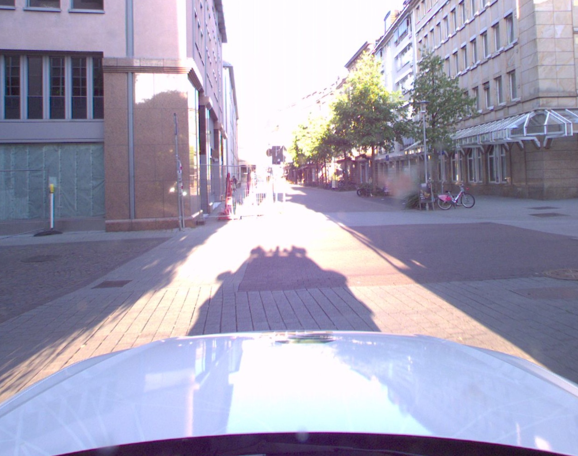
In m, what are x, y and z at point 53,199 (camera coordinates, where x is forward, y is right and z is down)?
(13.88, -7.30, -0.91)

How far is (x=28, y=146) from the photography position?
45.8 feet

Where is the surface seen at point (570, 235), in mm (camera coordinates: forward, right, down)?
(10690, 6621, 135)

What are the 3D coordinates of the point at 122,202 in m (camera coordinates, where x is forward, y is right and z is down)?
(14.20, -5.30, -0.84)

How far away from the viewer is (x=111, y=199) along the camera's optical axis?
1415cm

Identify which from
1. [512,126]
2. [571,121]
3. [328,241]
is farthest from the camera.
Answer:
[512,126]

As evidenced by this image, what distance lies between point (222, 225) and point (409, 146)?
27.4 metres

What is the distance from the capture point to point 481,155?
2818 cm

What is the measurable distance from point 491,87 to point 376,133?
9.70 metres

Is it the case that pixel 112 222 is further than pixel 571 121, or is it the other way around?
pixel 571 121

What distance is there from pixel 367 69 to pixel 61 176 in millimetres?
25729

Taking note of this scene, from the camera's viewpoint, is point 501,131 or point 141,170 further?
point 501,131

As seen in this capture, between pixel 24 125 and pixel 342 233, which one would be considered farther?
pixel 24 125

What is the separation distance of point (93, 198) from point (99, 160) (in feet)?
4.05

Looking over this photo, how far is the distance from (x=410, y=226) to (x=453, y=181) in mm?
20723

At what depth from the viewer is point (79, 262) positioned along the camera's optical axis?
9398mm

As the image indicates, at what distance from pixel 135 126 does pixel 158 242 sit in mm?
4616

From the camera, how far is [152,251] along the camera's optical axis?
408 inches

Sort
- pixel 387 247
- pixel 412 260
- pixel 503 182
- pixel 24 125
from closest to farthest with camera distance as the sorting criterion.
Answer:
pixel 412 260 → pixel 387 247 → pixel 24 125 → pixel 503 182

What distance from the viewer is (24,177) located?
14017 mm

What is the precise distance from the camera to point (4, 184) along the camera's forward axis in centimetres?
1394

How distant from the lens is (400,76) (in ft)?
143

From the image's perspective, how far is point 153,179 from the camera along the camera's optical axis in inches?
566
